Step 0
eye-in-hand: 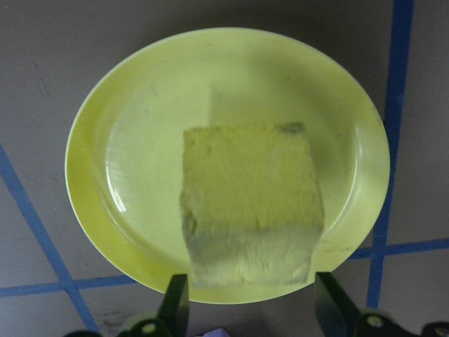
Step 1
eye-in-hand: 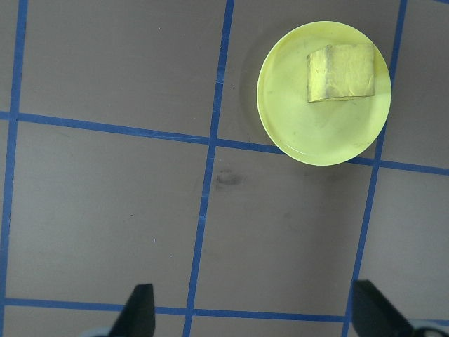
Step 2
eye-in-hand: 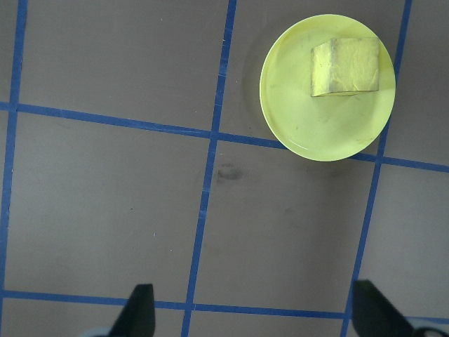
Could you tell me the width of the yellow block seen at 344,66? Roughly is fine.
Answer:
That'd be about 8 centimetres.
